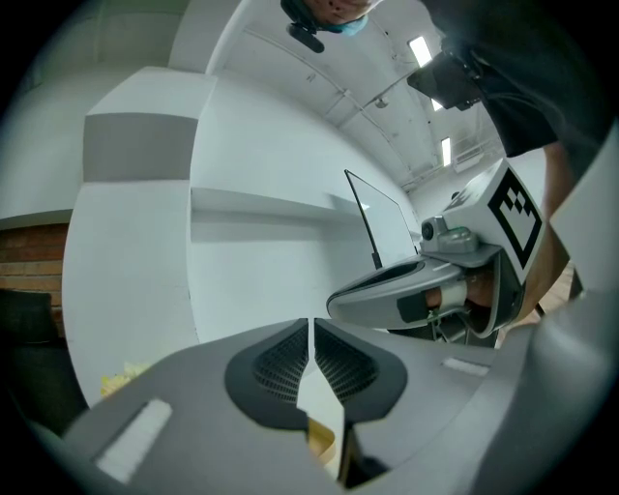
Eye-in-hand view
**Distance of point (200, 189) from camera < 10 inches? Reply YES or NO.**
NO

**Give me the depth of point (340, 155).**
About 54.4 inches

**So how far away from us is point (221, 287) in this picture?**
About 20.4 inches

